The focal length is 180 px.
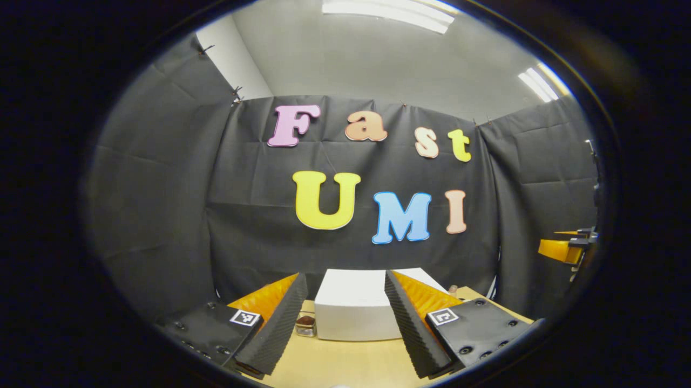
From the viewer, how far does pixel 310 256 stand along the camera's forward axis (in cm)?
81.1

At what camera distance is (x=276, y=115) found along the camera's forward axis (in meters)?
0.950

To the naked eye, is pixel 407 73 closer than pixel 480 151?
No

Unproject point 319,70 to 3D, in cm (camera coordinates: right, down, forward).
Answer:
(-35.3, -199.6, 176.0)

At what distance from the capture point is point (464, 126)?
3.628 feet

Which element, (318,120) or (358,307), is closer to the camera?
(358,307)

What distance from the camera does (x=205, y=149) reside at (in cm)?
67.8

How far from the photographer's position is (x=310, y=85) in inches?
79.70

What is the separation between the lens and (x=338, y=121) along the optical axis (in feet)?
3.278

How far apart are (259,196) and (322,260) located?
0.489 metres

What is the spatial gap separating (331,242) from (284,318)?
31.11 inches

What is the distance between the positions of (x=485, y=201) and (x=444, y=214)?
406 mm

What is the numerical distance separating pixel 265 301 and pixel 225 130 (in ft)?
3.820

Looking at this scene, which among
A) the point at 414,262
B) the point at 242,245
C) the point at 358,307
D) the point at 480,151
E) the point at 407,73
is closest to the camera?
the point at 358,307

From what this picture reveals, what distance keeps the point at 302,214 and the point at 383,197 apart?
43.0 centimetres

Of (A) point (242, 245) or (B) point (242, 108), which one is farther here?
(B) point (242, 108)

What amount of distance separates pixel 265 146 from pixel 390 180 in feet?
2.457

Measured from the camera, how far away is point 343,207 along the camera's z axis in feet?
2.856

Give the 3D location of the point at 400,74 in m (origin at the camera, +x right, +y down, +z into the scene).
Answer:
(0.721, -1.804, 1.614)

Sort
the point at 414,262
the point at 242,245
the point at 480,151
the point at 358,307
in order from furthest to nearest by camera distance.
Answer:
the point at 480,151 → the point at 414,262 → the point at 242,245 → the point at 358,307

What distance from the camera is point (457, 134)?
107.1cm

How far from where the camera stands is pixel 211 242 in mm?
691

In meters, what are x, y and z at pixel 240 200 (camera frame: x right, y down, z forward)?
(-0.541, 0.024, 0.781)
